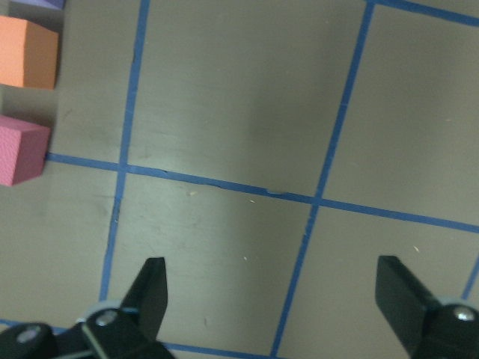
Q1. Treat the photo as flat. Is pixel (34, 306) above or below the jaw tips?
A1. below

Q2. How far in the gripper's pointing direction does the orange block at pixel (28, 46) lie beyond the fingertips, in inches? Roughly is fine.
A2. 8 in

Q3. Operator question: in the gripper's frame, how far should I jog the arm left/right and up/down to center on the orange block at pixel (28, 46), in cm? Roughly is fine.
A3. 22 cm to the left / 13 cm up

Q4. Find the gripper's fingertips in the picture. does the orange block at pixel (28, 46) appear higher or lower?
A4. higher

